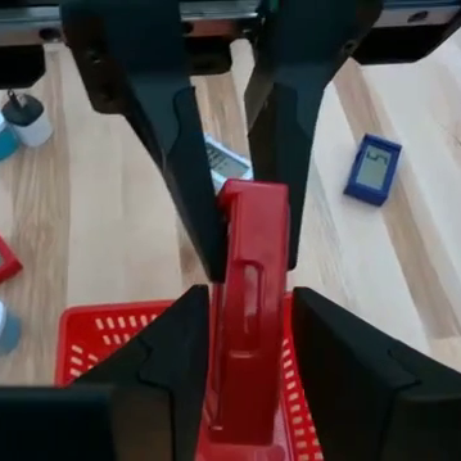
**Question:** How far does the camera sit from the blue clock? A rough figure will do. Tell me briefly.
**Answer:** 15 inches from the camera.

**Question:** Before the grasp: does the blue clock fit within a 1 inch grip aperture? Yes or no?
**Answer:** No

